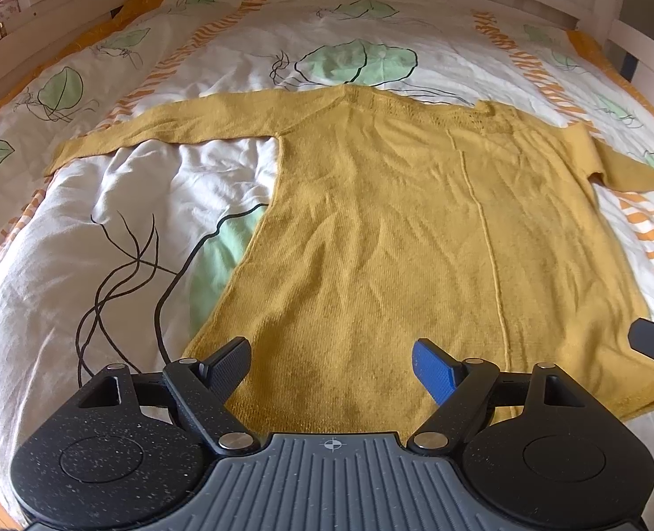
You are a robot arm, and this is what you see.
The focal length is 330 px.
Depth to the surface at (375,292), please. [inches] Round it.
The surface at (375,292) sits about 9 inches away.
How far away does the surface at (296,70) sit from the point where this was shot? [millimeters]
I'd estimate 494 millimeters.
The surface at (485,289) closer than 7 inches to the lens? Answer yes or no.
no
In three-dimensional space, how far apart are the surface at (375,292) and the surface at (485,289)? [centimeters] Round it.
Around 8 centimeters.
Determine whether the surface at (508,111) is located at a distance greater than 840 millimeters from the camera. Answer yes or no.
no
